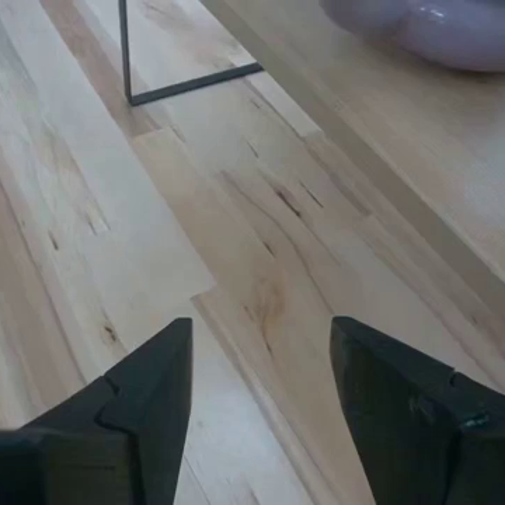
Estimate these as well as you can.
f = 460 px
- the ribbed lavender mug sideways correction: right 3.5 inches
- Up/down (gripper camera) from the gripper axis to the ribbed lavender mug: up
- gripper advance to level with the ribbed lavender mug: 3.6 inches
